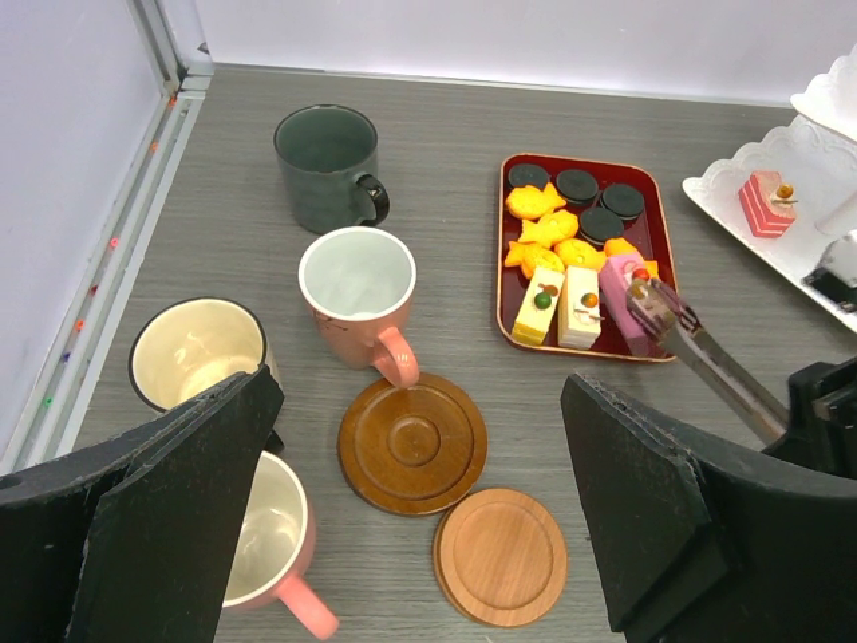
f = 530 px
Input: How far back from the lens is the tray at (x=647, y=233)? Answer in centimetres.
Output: Approx. 53.5 centimetres.
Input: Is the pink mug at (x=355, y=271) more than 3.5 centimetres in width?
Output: Yes.
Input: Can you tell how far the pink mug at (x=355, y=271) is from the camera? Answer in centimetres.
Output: Approx. 41.4 centimetres.
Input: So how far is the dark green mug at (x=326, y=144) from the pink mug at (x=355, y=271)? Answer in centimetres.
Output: Approx. 16.1 centimetres.
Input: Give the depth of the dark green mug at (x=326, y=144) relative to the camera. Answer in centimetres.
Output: Approx. 49.9 centimetres.
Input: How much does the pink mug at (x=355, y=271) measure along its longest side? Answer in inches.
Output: Approx. 4.3 inches.
